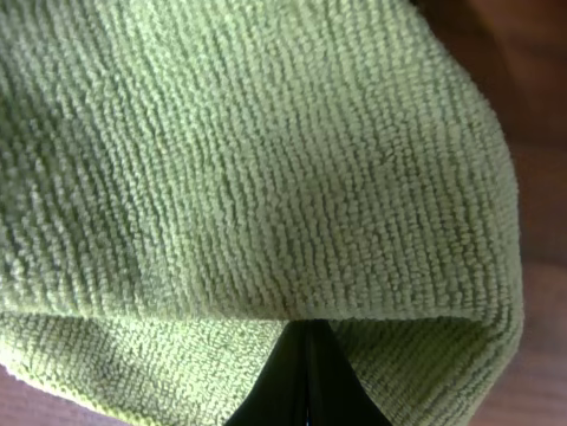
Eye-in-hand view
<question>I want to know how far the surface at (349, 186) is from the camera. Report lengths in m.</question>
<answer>0.07 meters from the camera.</answer>
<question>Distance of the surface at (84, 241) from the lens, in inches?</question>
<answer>Approximately 3 inches.</answer>
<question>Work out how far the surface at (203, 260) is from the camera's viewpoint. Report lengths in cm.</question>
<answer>Somewhere near 8 centimeters.</answer>
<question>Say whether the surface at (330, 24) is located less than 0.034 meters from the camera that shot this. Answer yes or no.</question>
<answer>no</answer>
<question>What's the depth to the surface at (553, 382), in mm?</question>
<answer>About 93 millimeters from the camera.</answer>
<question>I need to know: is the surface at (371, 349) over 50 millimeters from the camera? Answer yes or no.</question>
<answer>yes</answer>
